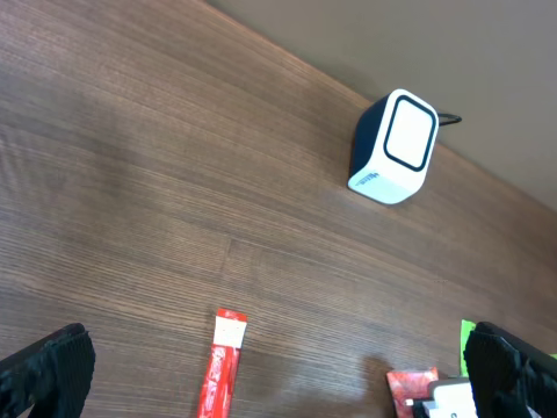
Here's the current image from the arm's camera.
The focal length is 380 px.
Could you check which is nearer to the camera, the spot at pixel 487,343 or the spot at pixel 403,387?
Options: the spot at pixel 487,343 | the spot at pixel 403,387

the spot at pixel 487,343

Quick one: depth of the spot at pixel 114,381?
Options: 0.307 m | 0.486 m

0.307 m

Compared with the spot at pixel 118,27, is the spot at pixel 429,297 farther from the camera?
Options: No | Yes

Yes

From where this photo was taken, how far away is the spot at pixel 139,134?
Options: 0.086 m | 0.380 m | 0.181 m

0.380 m

